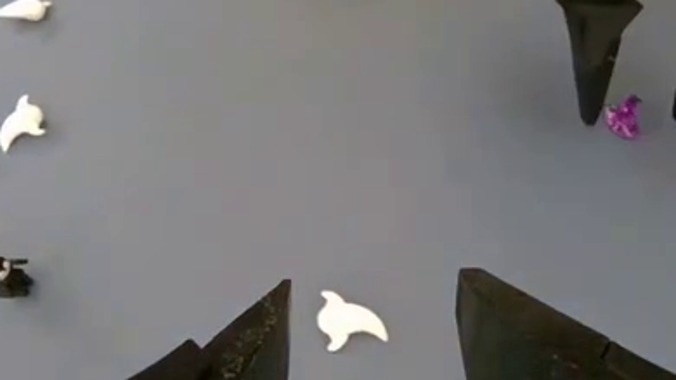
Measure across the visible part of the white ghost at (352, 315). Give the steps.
Real size ~ 2.5 cm
Edges: (318, 323), (371, 312)
Size in the image = sqrt((371 - 318)**2 + (323 - 312)**2) = 54 px
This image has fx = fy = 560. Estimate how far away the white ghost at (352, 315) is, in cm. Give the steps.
Depth = focal length * real size / size in the image = 560 * 2.5 / 54 = 25.9 cm
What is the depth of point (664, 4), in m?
0.338
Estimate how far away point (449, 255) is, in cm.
27.4
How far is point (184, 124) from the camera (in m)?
0.331
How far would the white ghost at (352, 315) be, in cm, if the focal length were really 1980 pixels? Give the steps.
Depth = focal length * real size / size in the image = 1980 * 2.5 / 54 = 91.7 cm
